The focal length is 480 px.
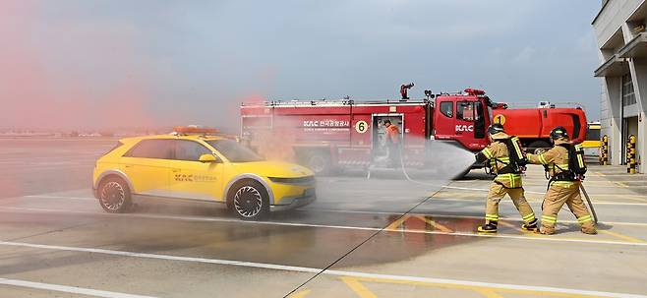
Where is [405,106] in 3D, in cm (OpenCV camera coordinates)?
(291, -150, 1691)

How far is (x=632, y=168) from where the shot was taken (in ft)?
64.4

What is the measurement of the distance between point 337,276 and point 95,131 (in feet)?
33.3

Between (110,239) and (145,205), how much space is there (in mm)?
2783

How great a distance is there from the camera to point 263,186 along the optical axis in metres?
8.05

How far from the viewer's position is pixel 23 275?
197 inches

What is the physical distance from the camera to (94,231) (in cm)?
732

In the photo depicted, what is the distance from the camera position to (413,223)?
8.02 m

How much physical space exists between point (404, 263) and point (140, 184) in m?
5.33

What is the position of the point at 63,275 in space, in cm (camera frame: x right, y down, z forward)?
(-273, 133, 501)

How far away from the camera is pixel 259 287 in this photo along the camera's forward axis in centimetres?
464

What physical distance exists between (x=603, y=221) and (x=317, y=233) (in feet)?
16.9

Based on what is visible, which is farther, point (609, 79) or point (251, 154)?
point (609, 79)

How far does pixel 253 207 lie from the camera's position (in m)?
8.12

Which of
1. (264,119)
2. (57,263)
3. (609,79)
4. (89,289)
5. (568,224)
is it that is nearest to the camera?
(89,289)

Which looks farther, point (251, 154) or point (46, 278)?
point (251, 154)

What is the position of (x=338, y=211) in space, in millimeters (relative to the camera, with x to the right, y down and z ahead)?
(296, 1223, 9273)

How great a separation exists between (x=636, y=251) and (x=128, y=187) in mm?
8108

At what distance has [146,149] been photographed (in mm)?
8883

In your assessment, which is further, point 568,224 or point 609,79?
point 609,79

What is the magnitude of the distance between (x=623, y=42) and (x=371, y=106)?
17.2 m

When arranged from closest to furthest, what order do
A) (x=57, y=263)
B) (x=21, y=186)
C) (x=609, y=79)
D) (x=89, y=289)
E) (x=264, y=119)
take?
1. (x=89, y=289)
2. (x=57, y=263)
3. (x=21, y=186)
4. (x=264, y=119)
5. (x=609, y=79)

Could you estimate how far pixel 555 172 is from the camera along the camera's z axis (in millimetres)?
7309
